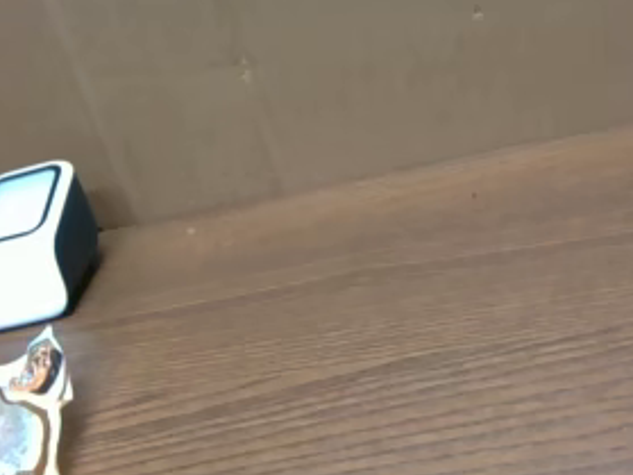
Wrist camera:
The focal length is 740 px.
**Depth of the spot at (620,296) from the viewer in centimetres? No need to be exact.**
40

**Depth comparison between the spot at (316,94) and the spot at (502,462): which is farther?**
spot at (316,94)

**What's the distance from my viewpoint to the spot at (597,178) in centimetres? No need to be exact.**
52

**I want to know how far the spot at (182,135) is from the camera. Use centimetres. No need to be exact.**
64

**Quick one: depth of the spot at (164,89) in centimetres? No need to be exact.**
63

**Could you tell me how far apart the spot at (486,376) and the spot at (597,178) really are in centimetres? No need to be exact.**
22

